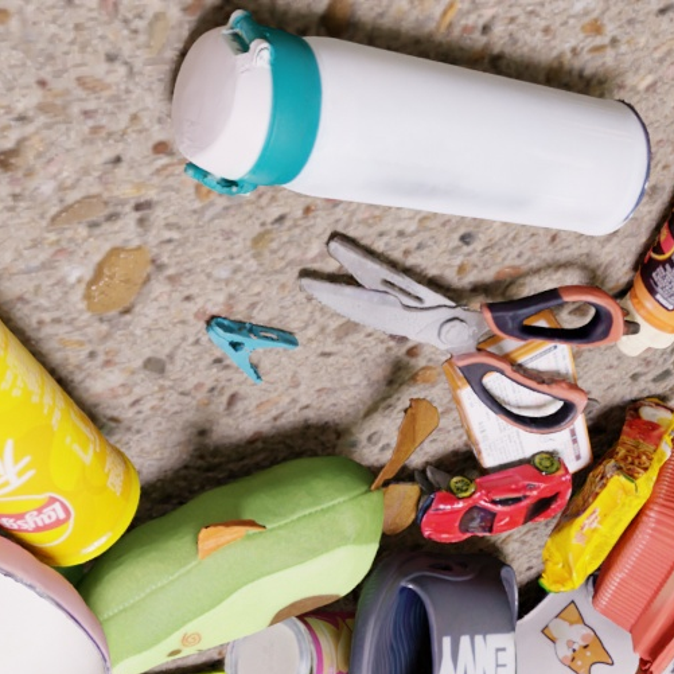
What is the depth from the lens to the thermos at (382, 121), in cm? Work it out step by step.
Opposite edges: (173, 85), (642, 197)
Physical size across the line of sight ~ 21.6 cm
Size in pixels = sqrt((642 - 173)**2 + (197 - 85)**2) = 482 px
Focal length ~ 1230 px
Depth = focal length * physical size / size in pixels = 1230 * 21.6 / 482 = 55.1 cm
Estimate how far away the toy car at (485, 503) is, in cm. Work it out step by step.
Opposite edges: (416, 522), (573, 479)
Physical size across the line of sight ~ 10.6 cm
Size in pixels = sqrt((573 - 416)**2 + (522 - 479)**2) = 163 px
Depth = focal length * physical size / size in pixels = 1230 * 10.6 / 163 = 80.0 cm
